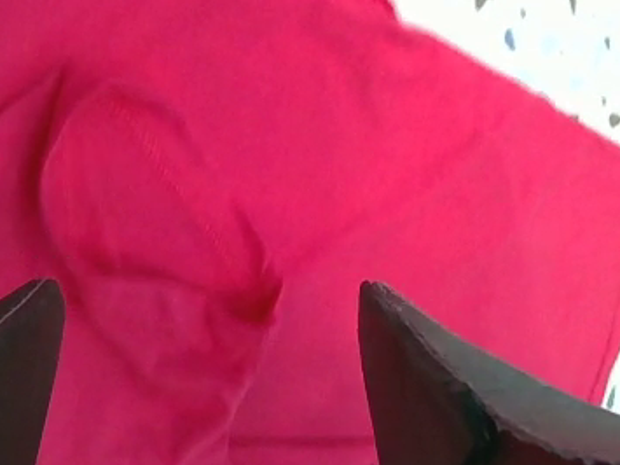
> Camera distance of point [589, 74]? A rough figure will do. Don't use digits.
Four hundred forty-nine millimetres
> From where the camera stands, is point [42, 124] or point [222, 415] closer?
Point [42, 124]
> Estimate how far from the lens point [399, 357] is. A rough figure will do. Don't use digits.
One hundred sixteen millimetres
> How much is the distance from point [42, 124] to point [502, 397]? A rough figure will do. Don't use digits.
One hundred eighty-four millimetres
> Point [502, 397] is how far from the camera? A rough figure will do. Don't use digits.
Eighty-eight millimetres
